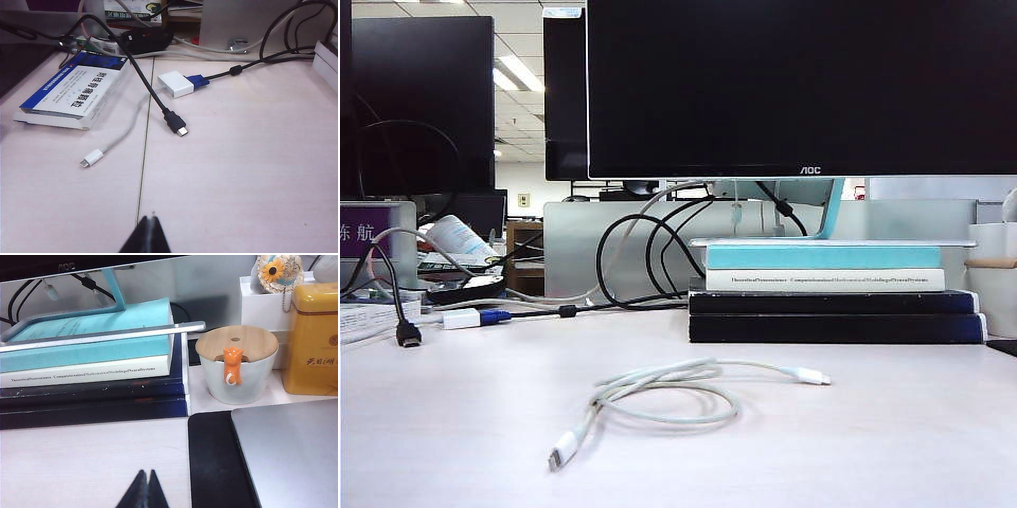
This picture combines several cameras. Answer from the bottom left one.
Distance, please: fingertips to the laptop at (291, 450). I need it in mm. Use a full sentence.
The separation between the fingertips and the laptop at (291, 450) measures 192 mm.

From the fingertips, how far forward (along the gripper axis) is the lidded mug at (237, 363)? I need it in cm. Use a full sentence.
Projected onto the approach axis, the distance from the fingertips to the lidded mug at (237, 363) comes to 18.1 cm.

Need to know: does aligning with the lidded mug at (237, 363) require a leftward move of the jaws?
Nope.

